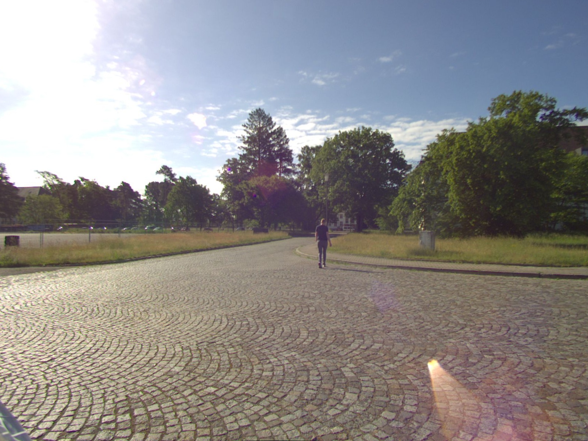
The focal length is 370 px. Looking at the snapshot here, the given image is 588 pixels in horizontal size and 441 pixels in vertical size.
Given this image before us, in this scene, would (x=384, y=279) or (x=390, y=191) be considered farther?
(x=390, y=191)

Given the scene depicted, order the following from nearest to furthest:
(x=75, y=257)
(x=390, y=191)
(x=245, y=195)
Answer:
(x=75, y=257) → (x=390, y=191) → (x=245, y=195)

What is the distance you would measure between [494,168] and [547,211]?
201 inches

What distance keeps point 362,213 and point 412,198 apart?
28938 millimetres

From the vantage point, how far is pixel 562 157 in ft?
104

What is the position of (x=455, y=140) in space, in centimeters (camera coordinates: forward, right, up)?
(3283, 1415, 684)

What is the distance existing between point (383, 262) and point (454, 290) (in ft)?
24.9

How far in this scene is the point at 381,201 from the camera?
63.8m

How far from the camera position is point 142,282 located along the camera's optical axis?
33.9ft

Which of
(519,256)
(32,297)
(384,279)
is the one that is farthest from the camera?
(519,256)

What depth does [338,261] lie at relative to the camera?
697 inches

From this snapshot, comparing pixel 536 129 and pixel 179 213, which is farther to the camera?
pixel 179 213

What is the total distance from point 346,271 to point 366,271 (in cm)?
77

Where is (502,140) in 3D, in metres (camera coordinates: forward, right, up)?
(32.24, 17.87, 6.64)

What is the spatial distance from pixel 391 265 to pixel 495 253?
14.1 feet

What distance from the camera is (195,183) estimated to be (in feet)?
247

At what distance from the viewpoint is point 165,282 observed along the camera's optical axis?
10.4m

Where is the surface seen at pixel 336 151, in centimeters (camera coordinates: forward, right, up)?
(6112, 698, 1118)

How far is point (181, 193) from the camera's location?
7409 centimetres

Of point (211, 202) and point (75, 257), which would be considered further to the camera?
point (211, 202)

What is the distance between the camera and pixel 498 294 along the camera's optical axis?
28.1 feet

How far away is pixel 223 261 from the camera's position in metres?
17.7

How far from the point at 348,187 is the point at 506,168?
1444 inches
